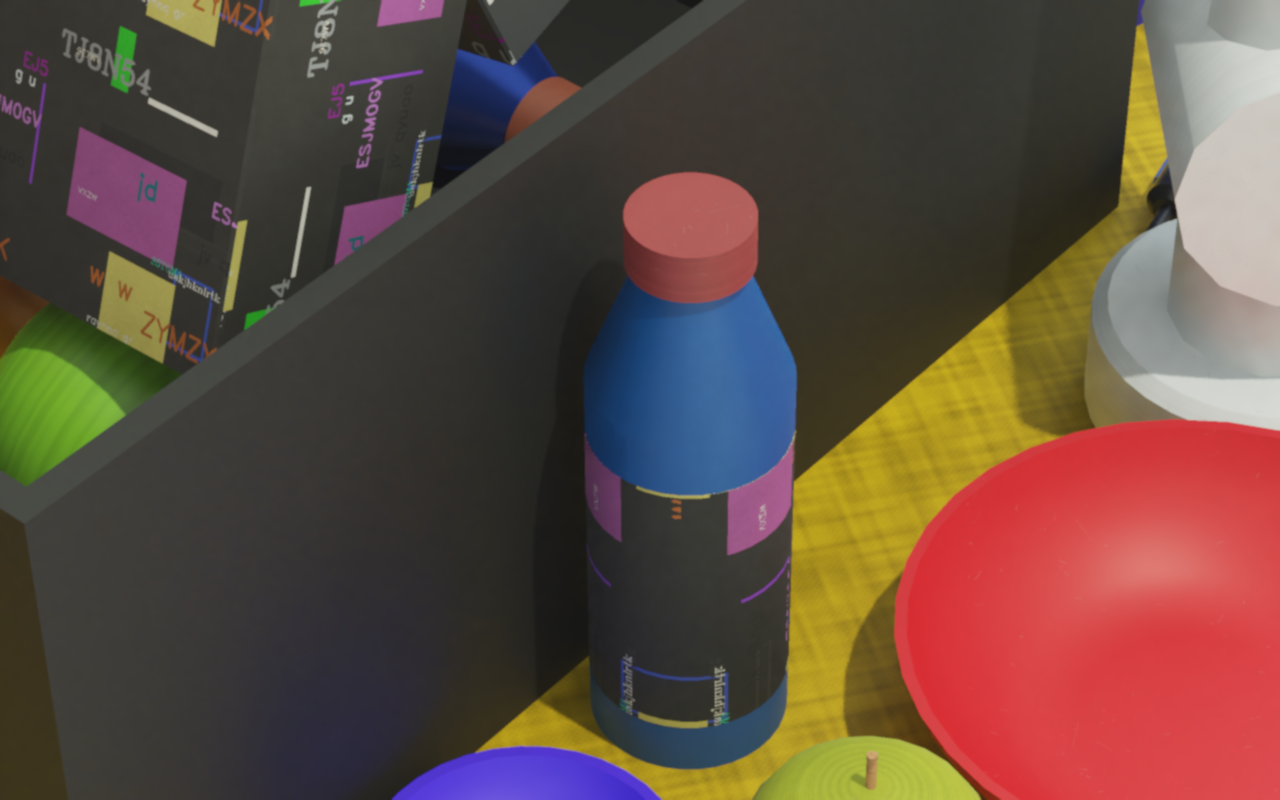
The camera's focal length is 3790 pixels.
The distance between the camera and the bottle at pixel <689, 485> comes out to 862 millimetres.
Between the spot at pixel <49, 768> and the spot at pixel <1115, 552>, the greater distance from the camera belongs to the spot at pixel <1115, 552>.
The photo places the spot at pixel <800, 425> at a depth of 990 millimetres.
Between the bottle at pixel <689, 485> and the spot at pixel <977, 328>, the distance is 206 millimetres.
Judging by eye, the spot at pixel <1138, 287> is 1006 millimetres from the camera.
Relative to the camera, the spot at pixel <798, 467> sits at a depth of 1000 millimetres.
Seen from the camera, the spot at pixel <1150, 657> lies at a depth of 948 millimetres.
